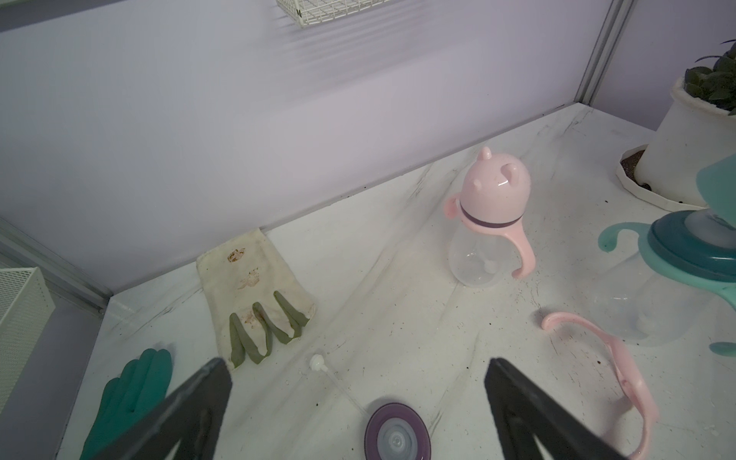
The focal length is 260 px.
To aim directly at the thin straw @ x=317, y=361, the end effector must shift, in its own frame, down.
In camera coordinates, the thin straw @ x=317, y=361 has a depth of 332mm.
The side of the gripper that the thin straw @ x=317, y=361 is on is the left.
